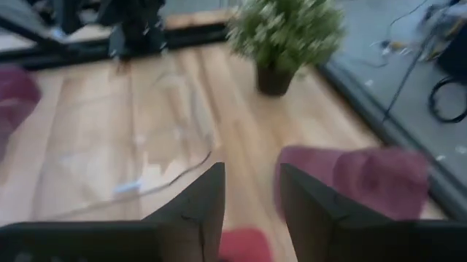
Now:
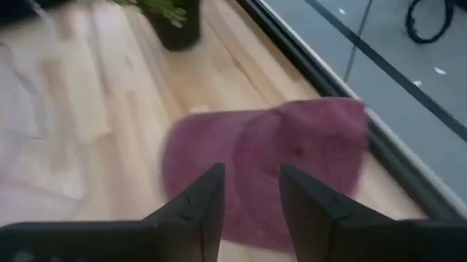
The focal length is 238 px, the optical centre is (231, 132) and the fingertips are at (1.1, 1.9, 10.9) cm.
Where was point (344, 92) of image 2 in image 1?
[405, 148]
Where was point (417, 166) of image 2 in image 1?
[464, 209]
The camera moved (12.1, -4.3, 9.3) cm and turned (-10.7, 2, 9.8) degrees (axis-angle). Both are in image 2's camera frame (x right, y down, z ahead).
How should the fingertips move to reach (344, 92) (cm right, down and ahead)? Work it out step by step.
Match in image 1: (405, 148)
Lens distortion: small
Corrected for the turn = (405, 148) rotated by (10.7, -2, -9.8) degrees = (392, 75)
Disparity in x = 392 − 344 = 48 px
Pixels from centre = 392 − 231 = 161 px
Depth = (focal length × move right − pixels from centre × move ahead) ÷ disparity = (238 × 12.1 − 161 × 9.3) ÷ 48 = (2879.8 − 1497.3) ÷ 48 = 1382.5 ÷ 48 = 28.8 cm
Right of the camera = (x − centre x) × depth ÷ focal length = (344 − 231) × 28.8 ÷ 238 = 13.7 cm
Down from the camera = (y − centre y) × depth ÷ focal length = (92 − 132) × 28.8 ÷ 238 = -4.8 cm
From the fingertips = (right, down, depth) − fingertips = (13.7, -4.8, 28.8) − (1.1, 1.9, 10.9) = (12.6, -6.7, 17.9) cm
Between the fingers? no
